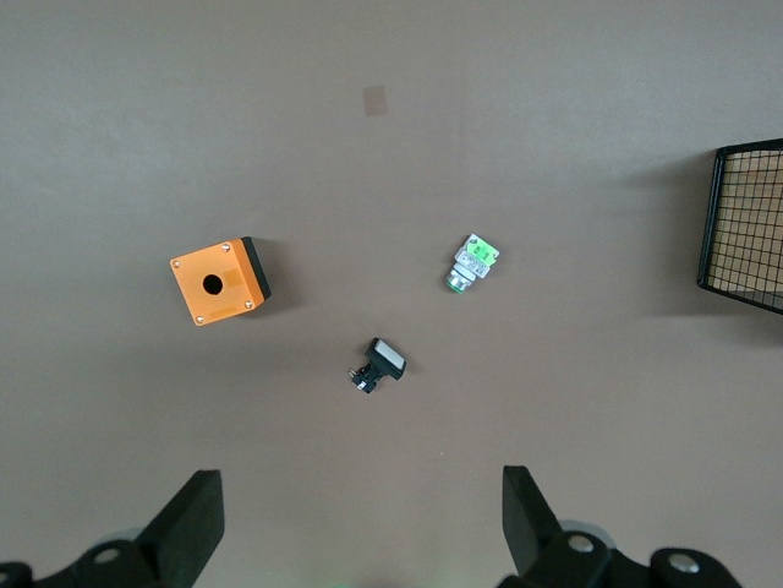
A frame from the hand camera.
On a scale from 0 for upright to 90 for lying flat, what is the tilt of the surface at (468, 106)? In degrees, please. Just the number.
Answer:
90
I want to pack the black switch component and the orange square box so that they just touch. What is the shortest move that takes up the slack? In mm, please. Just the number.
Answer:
127
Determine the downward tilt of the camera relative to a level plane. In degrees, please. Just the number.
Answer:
77
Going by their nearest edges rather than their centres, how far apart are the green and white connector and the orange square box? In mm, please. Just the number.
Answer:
201
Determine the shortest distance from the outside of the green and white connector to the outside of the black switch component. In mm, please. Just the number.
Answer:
100
